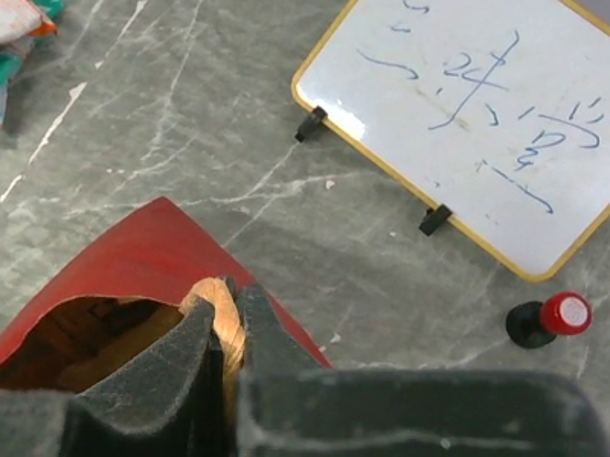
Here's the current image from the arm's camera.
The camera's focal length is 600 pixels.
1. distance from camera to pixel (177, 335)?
The camera is 10.4 centimeters from pixel (177, 335).
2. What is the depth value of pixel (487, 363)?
Looks like 55.1 centimeters.
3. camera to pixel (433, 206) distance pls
Looks like 56.2 centimeters.
